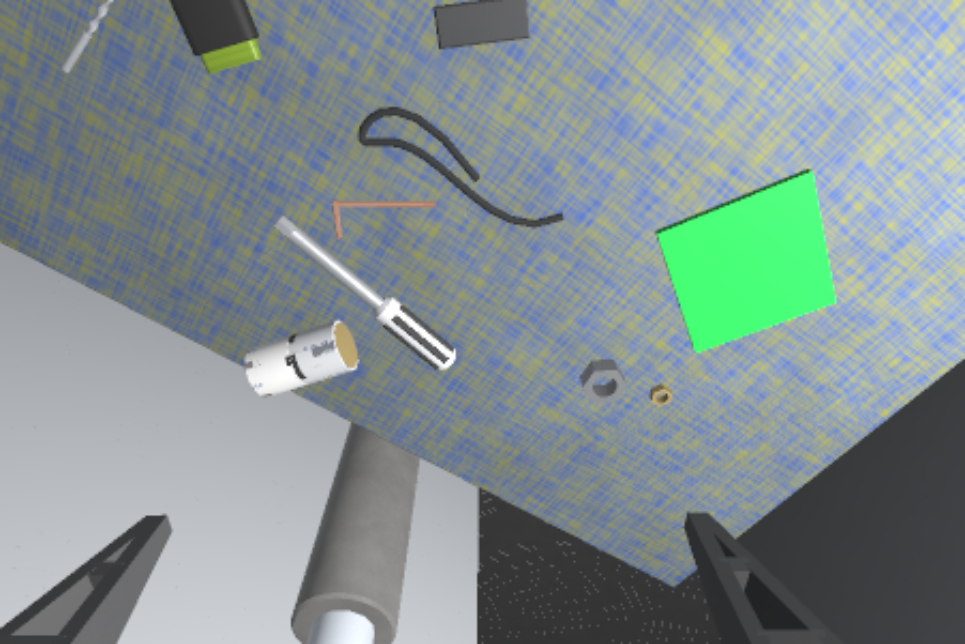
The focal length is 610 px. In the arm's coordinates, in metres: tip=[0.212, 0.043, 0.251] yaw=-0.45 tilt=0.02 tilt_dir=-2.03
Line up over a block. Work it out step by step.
Block: at (482, 22)
Going straight down, the gripper lands at: (463, 185)
Error right in the picture ≈ 0.011 m
Error up in the picture ≈ 0.082 m
Picture right, in the arm's axes = (cos(yaw), sin(yaw)) = (cos(-0.45), sin(-0.45)) = (0.900, -0.435)
Picture up, in the arm's axes = (-sin(yaw), cos(yaw)) = (0.435, 0.900)
Move = error right · picture right + error up · picture up = 0.011 · (0.900, -0.435) + 0.082 · (0.435, 0.900) = (0.046, 0.069) m
Goal = tip + move = (0.212, 0.043) + (0.046, 0.069) = (0.258, 0.112) m
Distance to move = √(0.046² + 0.069²) = 0.083 m
Lined up before moving (within 0.02 m)? 0.083 ≥ 0.02, so no
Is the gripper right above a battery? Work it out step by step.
Battery: at (300, 358)
Going straight down, the gripper lands at: (463, 185)
Error right in the picture ≈ -0.099 m
Error up in the picture ≈ -0.098 m
Picture right, in the arm's axes = (cos(yaw), sin(yaw)) = (cos(-0.45), sin(-0.45)) = (0.900, -0.435)
Picture up, in the arm's axes = (-sin(yaw), cos(yaw)) = (0.435, 0.900)
Move = error right · picture right + error up · picture up = -0.099 · (0.900, -0.435) + (-0.098) · (0.435, 0.900) = (-0.132, -0.045) m
Goal = tip + move = (0.212, 0.043) + (-0.132, -0.045) = (0.080, -0.002) m
Distance to move = √((-0.132)² + (-0.045)²) = 0.139 m
Lined up (within 0.02 m)? 0.139 ≥ 0.02, so no
